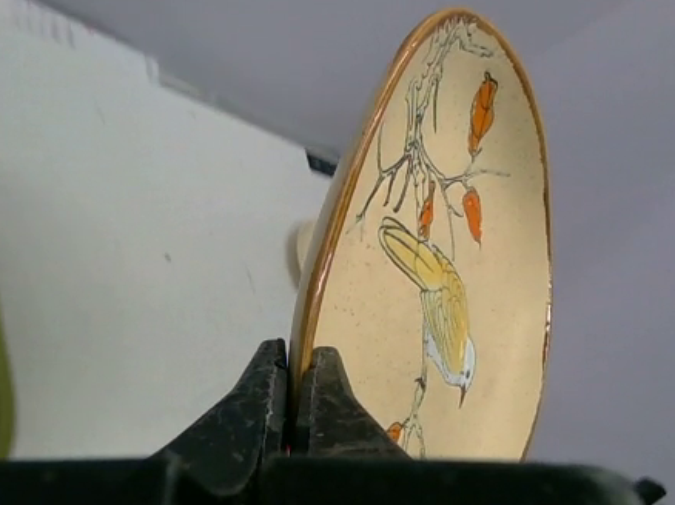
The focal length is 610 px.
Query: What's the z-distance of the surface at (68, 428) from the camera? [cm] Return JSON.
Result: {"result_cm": 44.8}
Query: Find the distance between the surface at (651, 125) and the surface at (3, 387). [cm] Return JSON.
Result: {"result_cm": 76.8}
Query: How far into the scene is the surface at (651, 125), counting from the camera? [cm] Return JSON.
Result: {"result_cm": 76.6}
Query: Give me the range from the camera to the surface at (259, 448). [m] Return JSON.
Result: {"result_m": 0.081}
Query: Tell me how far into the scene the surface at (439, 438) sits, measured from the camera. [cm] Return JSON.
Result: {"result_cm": 22.3}
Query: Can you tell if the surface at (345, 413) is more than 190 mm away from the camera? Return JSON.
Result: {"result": false}
